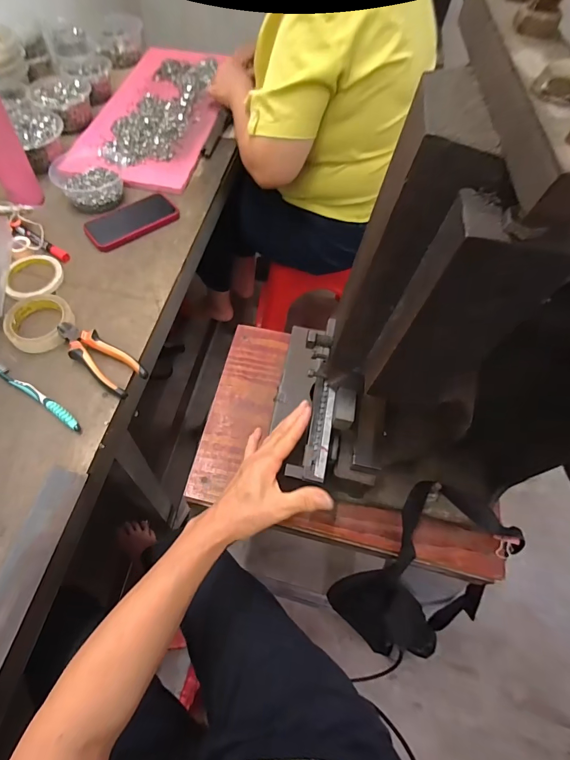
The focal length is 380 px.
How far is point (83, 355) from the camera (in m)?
0.53
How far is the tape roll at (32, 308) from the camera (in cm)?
57.6
